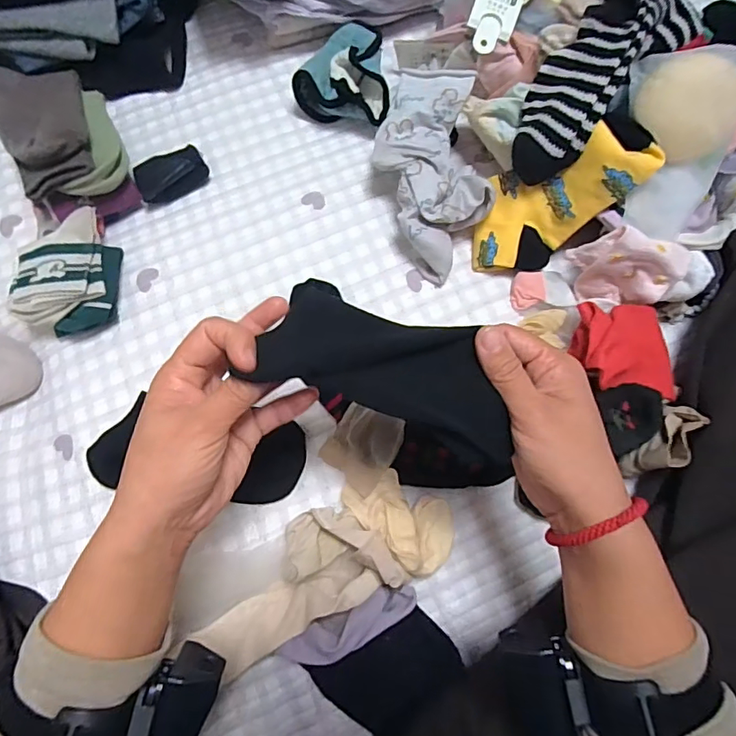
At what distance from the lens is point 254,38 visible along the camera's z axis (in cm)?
60.1

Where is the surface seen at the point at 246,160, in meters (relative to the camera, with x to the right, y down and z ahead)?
(-0.136, -0.233, 0.546)

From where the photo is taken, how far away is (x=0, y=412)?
1.632 ft

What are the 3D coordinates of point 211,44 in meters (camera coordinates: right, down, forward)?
(-0.193, -0.398, 0.592)

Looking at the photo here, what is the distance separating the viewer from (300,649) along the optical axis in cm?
38.4

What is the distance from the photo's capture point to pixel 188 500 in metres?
0.27

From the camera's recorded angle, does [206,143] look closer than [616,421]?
No

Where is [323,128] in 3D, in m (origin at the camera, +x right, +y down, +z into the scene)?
(-0.052, -0.278, 0.561)

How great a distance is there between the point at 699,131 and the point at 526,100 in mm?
147

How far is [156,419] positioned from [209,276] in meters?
0.27

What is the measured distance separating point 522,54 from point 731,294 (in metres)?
0.31

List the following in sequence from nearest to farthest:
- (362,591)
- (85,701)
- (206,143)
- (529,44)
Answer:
(85,701)
(362,591)
(529,44)
(206,143)

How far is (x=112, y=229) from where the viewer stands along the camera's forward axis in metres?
0.53

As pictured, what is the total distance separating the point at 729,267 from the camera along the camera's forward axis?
44.9 centimetres

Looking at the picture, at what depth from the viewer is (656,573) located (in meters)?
0.26

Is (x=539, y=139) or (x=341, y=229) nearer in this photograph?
(x=539, y=139)

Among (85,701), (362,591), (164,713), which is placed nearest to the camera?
(85,701)

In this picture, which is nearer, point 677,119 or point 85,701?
point 85,701

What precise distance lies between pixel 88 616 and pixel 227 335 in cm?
15.9

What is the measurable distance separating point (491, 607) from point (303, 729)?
18.0cm

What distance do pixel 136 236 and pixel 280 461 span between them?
28.9 centimetres

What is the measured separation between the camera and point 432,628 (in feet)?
1.37

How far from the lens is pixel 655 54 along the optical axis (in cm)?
41.4
